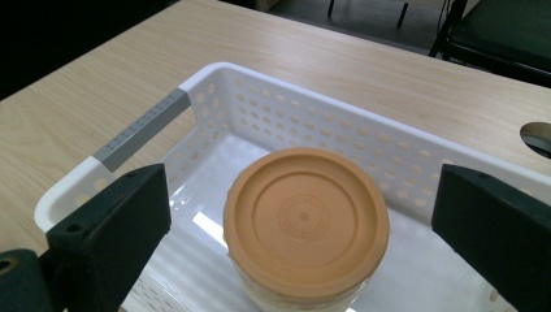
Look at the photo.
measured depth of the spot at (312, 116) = 221 mm
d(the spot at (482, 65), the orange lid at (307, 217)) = 896 mm
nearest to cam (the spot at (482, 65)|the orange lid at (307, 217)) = the orange lid at (307, 217)
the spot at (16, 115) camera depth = 332 mm
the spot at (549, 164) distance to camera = 251 mm
